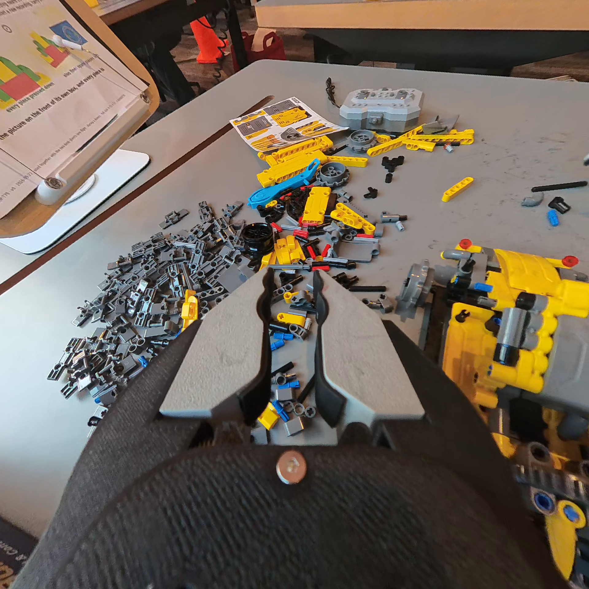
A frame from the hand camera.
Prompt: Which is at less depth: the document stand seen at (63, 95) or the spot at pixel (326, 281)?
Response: The spot at pixel (326, 281).

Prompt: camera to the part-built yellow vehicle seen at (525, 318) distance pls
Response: 103 mm.

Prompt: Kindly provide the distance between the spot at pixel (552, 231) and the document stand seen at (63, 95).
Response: 524 mm.

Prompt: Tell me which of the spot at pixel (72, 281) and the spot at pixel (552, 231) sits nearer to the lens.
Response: The spot at pixel (552, 231).

